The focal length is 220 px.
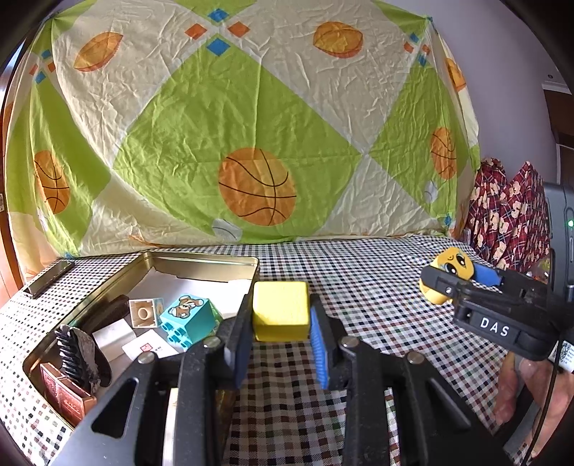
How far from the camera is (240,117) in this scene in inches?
13.88

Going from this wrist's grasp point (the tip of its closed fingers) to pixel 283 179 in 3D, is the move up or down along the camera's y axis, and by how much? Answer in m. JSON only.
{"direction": "up", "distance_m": 0.163}

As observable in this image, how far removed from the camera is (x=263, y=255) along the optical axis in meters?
0.43

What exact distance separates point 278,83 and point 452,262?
0.41 m

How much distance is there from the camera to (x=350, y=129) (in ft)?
1.33

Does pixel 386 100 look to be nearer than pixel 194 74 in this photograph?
No

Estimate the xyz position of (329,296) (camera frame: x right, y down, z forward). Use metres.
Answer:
(0.071, 0.074, 0.306)

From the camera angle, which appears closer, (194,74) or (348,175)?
(194,74)

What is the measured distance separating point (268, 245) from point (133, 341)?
352 mm

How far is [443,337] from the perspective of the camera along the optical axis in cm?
20.1

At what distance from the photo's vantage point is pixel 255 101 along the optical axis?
34.7 centimetres

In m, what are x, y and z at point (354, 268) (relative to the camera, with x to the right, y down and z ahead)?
(0.136, 0.043, 0.382)

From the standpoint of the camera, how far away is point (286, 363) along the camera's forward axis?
0.628 feet

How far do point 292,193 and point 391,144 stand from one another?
10.94 inches

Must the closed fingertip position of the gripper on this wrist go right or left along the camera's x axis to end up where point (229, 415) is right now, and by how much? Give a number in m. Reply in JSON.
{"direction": "left", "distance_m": 0.039}

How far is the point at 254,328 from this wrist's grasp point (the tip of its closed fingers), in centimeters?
3.2

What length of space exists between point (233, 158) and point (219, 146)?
0.115 ft

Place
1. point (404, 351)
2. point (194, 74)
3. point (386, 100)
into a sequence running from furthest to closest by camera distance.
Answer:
point (386, 100)
point (194, 74)
point (404, 351)

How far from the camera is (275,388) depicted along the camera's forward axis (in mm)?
163

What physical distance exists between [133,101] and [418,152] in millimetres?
672

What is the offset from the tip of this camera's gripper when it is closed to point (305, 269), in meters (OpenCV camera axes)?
(0.044, 0.008, 0.250)

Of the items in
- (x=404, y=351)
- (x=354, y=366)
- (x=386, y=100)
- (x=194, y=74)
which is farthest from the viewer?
(x=386, y=100)

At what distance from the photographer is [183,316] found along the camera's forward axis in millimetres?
163

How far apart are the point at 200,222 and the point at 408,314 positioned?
1.346 ft

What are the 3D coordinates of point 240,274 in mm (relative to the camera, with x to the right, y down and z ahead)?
(-59, 43, 314)

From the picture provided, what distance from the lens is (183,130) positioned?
33.7 centimetres

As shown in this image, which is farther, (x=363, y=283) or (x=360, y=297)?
(x=363, y=283)
